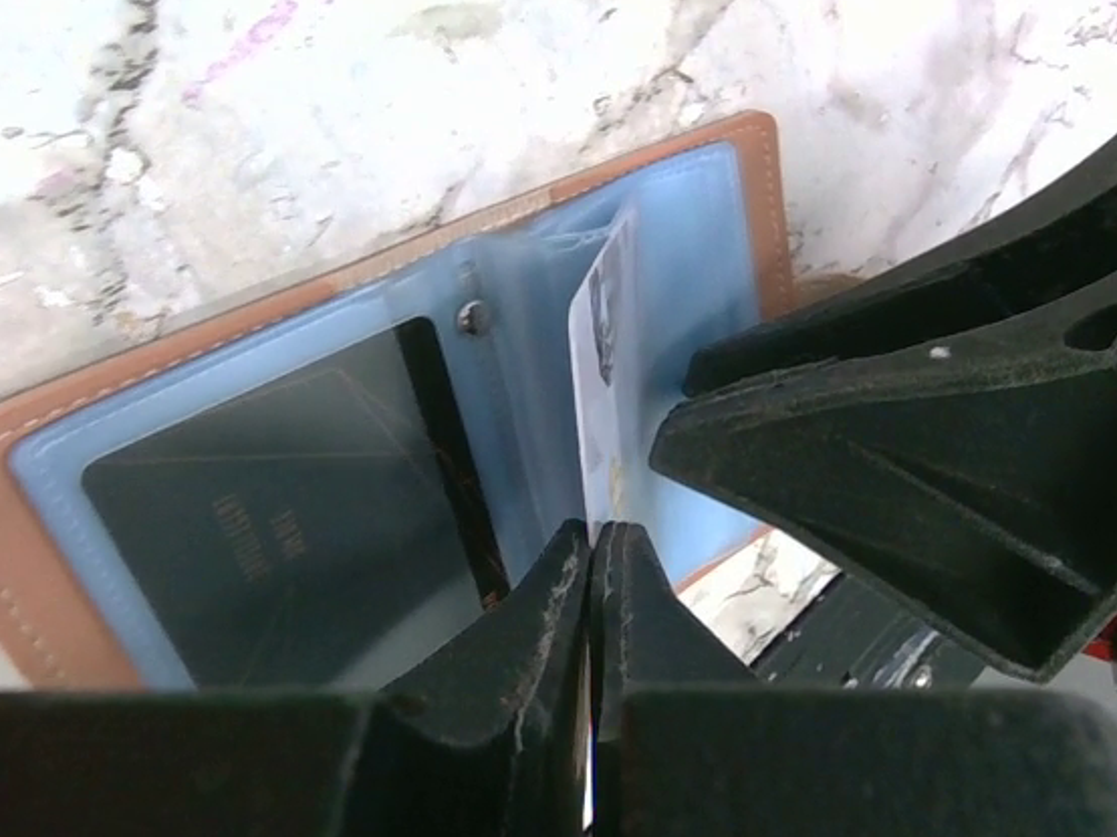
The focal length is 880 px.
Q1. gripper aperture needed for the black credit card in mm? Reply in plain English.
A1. In reality, the black credit card is 54 mm wide.

